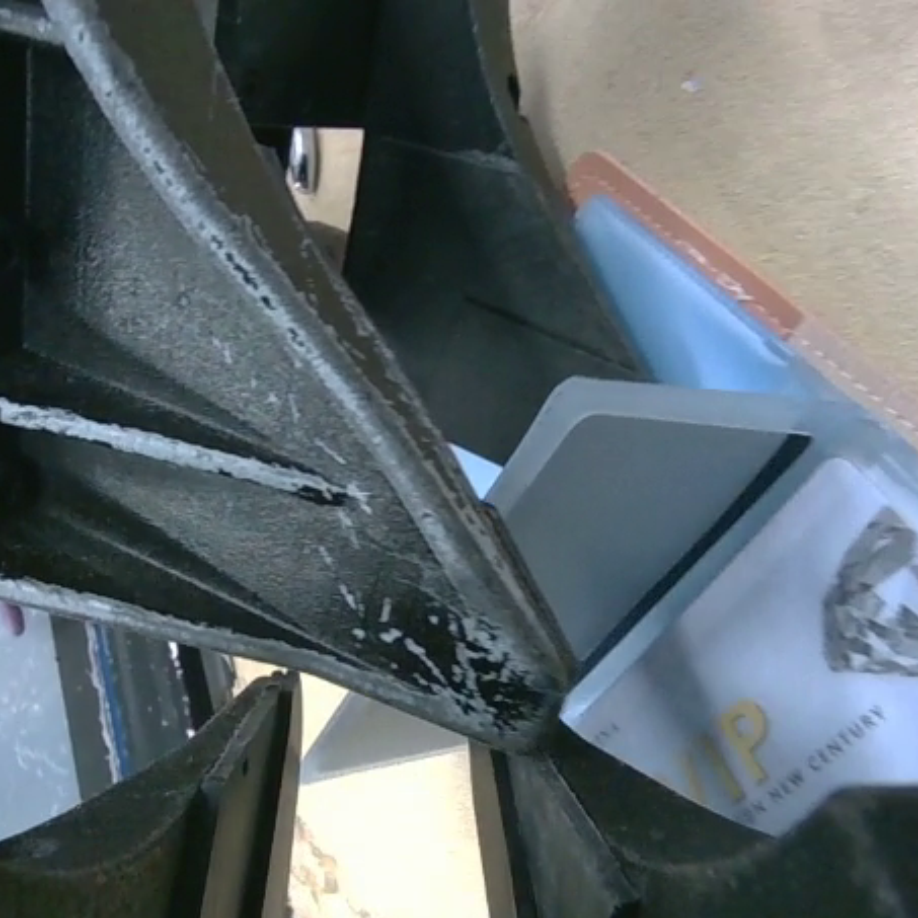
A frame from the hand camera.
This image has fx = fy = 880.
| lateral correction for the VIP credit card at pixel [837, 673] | Right. |
